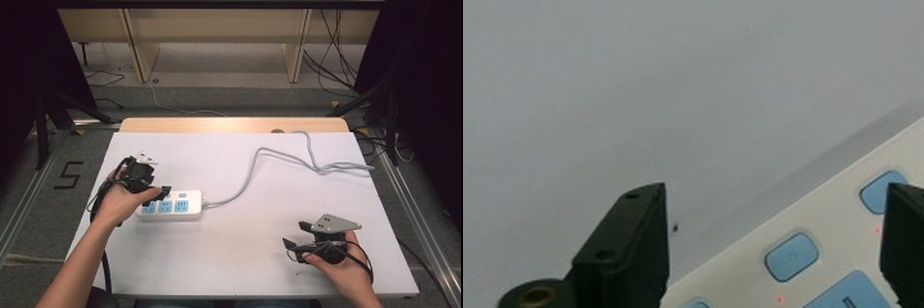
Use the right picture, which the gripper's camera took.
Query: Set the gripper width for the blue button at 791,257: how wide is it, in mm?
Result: 12 mm
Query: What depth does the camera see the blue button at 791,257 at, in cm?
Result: 15.0 cm
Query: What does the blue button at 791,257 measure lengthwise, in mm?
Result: 17 mm
